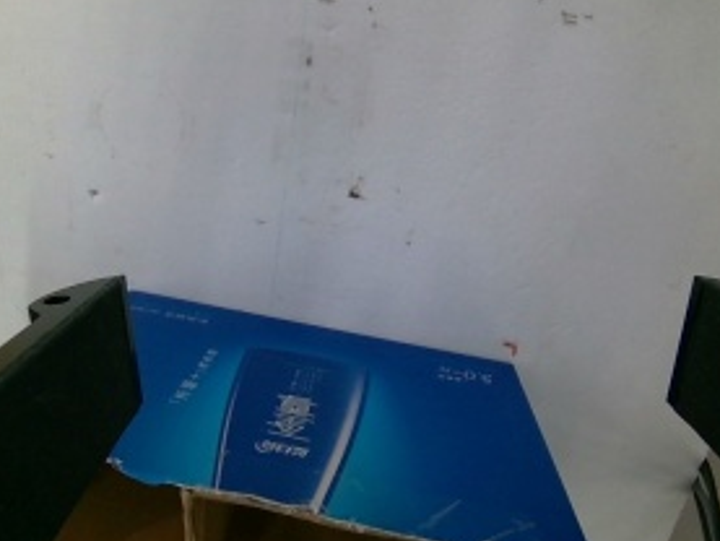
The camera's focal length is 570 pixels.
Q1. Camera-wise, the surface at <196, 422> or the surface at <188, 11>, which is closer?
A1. The surface at <196, 422>, by the look of it.

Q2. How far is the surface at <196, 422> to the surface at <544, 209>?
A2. 0.222m or so.

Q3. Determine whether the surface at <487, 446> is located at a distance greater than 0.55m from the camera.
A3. no

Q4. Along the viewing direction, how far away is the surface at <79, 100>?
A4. 0.320m from the camera.

